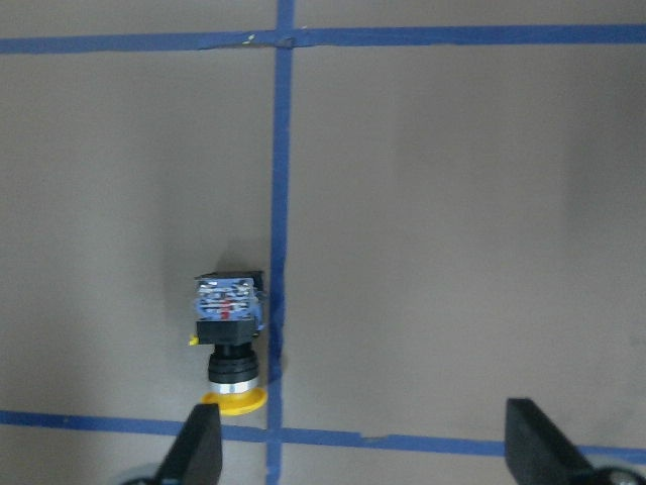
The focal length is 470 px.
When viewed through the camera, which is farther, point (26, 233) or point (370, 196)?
point (26, 233)

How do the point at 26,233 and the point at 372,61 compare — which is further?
the point at 26,233

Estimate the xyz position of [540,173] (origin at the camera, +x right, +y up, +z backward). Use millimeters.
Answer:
(120, 39, -261)

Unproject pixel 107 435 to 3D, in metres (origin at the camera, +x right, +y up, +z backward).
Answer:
(-0.143, -0.127, -0.309)

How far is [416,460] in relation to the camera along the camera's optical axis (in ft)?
0.940

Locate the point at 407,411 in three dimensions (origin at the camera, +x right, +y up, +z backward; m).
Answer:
(0.050, -0.101, -0.284)

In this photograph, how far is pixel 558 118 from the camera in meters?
0.257

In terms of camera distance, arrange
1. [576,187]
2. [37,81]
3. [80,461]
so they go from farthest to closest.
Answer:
[80,461] > [37,81] > [576,187]

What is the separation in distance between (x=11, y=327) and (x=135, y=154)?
0.474 feet

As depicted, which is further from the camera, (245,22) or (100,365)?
(100,365)

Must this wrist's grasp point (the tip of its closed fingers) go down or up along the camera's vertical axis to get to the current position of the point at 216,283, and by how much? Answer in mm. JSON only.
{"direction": "up", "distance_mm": 35}

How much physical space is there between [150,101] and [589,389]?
0.309m

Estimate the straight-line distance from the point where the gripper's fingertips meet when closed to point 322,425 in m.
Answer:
0.142

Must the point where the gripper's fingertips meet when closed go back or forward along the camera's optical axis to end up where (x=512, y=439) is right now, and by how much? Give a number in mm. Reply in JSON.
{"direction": "back", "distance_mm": 20}

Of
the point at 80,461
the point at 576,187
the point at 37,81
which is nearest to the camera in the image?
the point at 576,187

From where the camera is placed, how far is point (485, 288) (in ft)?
0.889

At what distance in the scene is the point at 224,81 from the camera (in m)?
0.274

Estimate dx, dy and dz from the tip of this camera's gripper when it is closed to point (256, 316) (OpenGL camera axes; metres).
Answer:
(-0.052, 0.015, -0.114)

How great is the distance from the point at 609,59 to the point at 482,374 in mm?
188

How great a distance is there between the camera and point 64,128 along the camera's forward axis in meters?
0.288

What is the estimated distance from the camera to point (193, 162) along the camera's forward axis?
0.282 meters

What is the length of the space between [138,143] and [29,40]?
0.310ft

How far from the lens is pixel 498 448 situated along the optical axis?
281mm

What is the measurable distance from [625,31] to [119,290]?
12.86 inches

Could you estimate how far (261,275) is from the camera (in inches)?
11.22

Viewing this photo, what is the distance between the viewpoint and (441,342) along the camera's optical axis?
0.277 metres

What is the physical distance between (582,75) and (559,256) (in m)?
0.099
